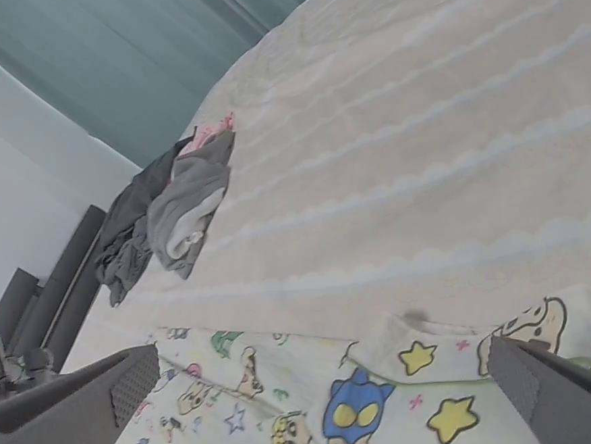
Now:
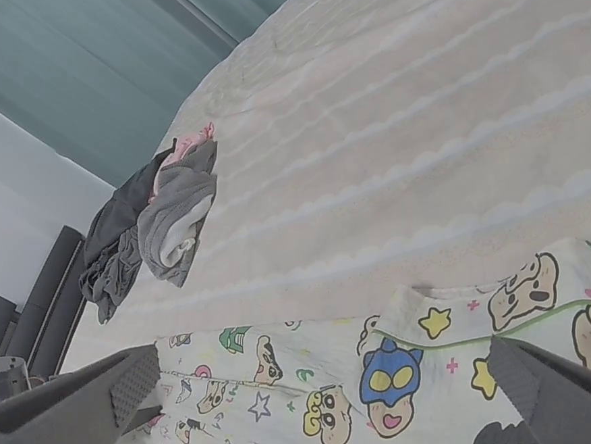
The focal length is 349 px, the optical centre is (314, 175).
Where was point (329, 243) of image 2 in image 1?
[326, 254]
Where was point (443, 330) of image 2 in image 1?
[423, 367]
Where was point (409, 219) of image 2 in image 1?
[410, 238]
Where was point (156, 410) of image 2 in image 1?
[146, 403]
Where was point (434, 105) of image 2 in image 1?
[451, 110]
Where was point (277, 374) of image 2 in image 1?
[259, 387]
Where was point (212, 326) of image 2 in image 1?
[207, 325]
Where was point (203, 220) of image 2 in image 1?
[213, 213]
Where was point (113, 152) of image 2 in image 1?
[143, 135]
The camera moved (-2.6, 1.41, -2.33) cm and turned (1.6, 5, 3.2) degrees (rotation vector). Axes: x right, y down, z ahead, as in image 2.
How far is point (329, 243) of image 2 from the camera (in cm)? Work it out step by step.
Match in image 1: (326, 254)
Lens distortion: small
Without the rotation = (326, 254) rotated by (-1.6, -5, -3.2) degrees = (300, 264)
Shift in x = 300 - 329 = -29 px
Pixels from centre = 300 - 314 = -14 px
Depth = (focal length · move right - pixels from centre · move ahead) / shift = (349 · (-2.6) - (-14) · (-2.33)) / (-29) = (-907.4 - 32.62) / (-29) = -940.02 / (-29) = 32.4 cm
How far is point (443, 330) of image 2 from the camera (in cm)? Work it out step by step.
Match in image 1: (423, 367)
Lens distortion: too large to triangulate
Depth ≈ 19.3 cm
